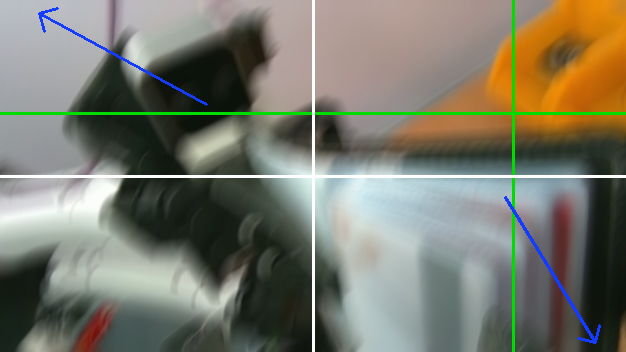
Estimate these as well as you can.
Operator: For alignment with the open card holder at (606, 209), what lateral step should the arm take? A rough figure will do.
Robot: For the fingers to line up with the open card holder at (606, 209), the hand should shift 66 mm right.
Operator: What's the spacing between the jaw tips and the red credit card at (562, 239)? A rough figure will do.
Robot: From the end effector fingertips to the red credit card at (562, 239) it is 60 mm.
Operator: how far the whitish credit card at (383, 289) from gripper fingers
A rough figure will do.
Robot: The straight-line distance between the gripper tips and the whitish credit card at (383, 289) is 43 mm.
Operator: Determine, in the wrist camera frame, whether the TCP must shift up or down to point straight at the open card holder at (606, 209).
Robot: In image space, the end effector points at the open card holder at (606, 209) after moving up.
